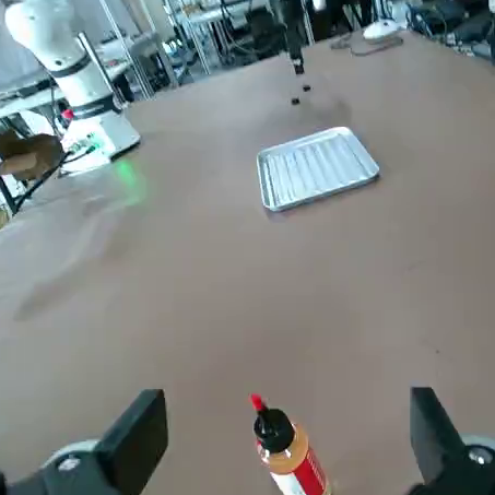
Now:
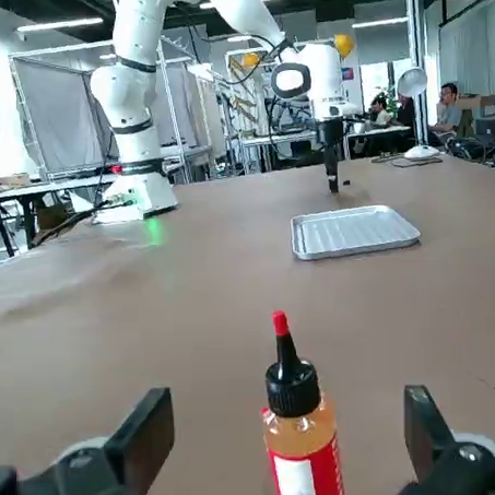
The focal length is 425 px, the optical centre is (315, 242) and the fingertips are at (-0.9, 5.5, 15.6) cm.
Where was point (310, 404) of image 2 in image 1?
[288, 441]
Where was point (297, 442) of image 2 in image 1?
[283, 465]
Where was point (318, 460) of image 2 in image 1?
[300, 471]
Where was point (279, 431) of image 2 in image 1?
[269, 460]
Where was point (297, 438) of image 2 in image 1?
[283, 463]
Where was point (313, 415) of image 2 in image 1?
[291, 445]
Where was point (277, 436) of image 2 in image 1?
[268, 464]
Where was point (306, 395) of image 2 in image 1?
[283, 438]
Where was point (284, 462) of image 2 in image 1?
[277, 475]
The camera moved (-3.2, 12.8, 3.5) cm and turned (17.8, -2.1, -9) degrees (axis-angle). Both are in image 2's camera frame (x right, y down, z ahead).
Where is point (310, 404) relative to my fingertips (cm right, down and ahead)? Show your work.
Match in image 1: (288, 441)
Lens distortion: small
Without the rotation = (288, 441) rotated by (-17.8, 2.1, 9) degrees = (249, 627)
Shift in y = 627 - 404 = 223 px
Pixels from centre = 627 - 242 = 385 px
Depth = (focal length * move down - pixels from centre * move ahead) / shift = (425 * 12.8 - 385 * 3.5) / 223 = (5440 - 1347.5) / 223 = 4092.5 / 223 = 18.4 cm
Right of the camera = (x - centre x) * depth / focal length = (310 - 315) * 18.4 / 425 = -0.2 cm
Down from the camera = (y - centre y) * depth / focal length = (404 - 242) * 18.4 / 425 = 7.0 cm
Offset = (right, down, depth) - fingertips = (-0.2, 7.0, 18.4) - (-0.9, 5.5, 15.6) = (0.7, 1.5, 2.8) cm
Between the fingers? no
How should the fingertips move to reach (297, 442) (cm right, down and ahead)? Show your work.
Match in image 1: (283, 465)
Lens distortion: small
Without the rotation = (283, 465) rotated by (-17.8, 2.1, 9) degrees = (237, 662)
Shift in y = 662 - 442 = 220 px
Pixels from centre = 662 - 242 = 420 px
Depth = (focal length * move down - pixels from centre * move ahead) / shift = (425 * 12.8 - 420 * 3.5) / 220 = (5440 - 1470) / 220 = 3970 / 220 = 18.0 cm
Right of the camera = (x - centre x) * depth / focal length = (297 - 315) * 18.0 / 425 = -0.8 cm
Down from the camera = (y - centre y) * depth / focal length = (442 - 242) * 18.0 / 425 = 8.5 cm
Offset = (right, down, depth) - fingertips = (-0.8, 8.5, 18.0) - (-0.9, 5.5, 15.6) = (0.1, 3.0, 2.4) cm
Between the fingers? no
